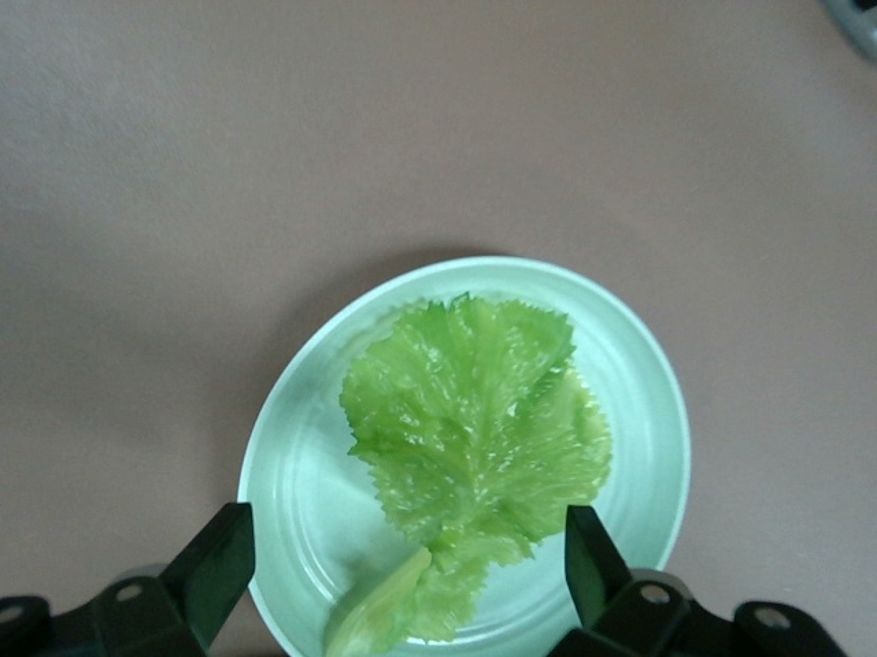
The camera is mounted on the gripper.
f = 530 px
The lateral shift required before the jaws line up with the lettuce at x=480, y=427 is 1.0 in to the right.
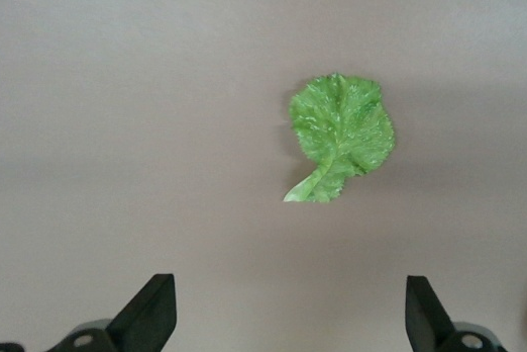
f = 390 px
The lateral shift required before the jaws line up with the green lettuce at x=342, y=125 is 1.6 in to the right.
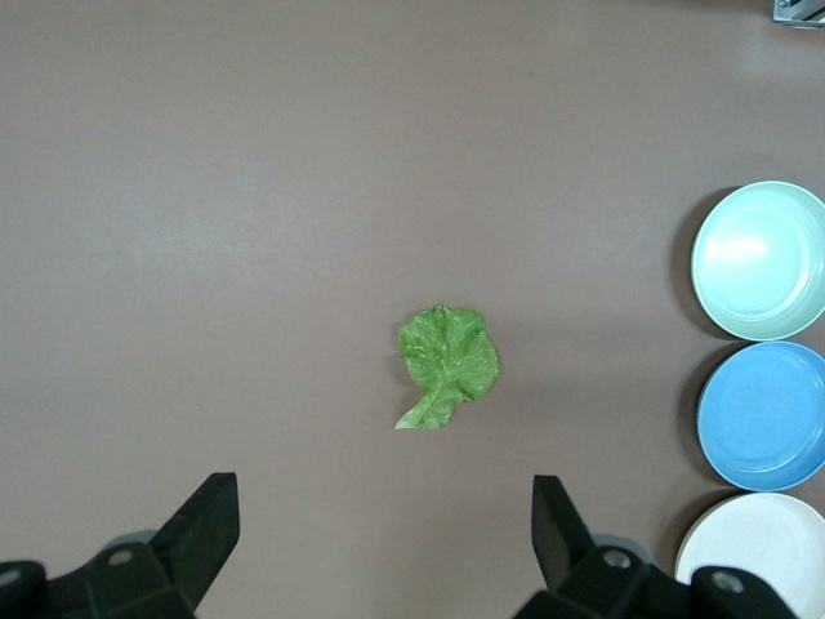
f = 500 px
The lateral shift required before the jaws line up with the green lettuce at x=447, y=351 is 1.9 in to the right.
